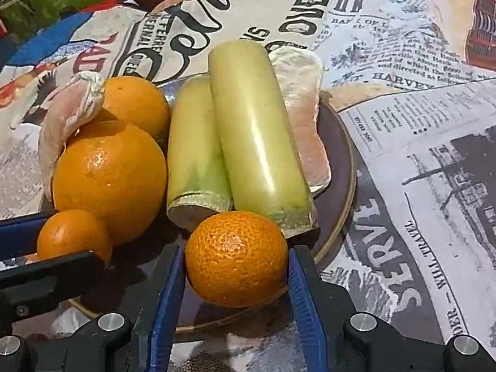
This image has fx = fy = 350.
Do you know how wide the large orange at (x=237, y=250) is? In m, please. Use a full sentence.
The span of the large orange at (x=237, y=250) from edge to edge is 0.03 m.
Between the dark round plate at (x=134, y=260) and the peeled pomelo segment at (x=300, y=68), which is at greater depth? Use a full sentence.
Between the dark round plate at (x=134, y=260) and the peeled pomelo segment at (x=300, y=68), the greater distance from the camera belongs to the peeled pomelo segment.
Give the 3D distance separating the dark round plate at (x=134, y=260) and the large orange at (x=237, y=250). In m, please. Use a full sentence.
The segment joining the dark round plate at (x=134, y=260) and the large orange at (x=237, y=250) has a length of 0.09 m.
distance from camera to the large orange at (x=237, y=250)? In m, please. Use a full sentence.
In camera coordinates, the large orange at (x=237, y=250) has a depth of 0.11 m.
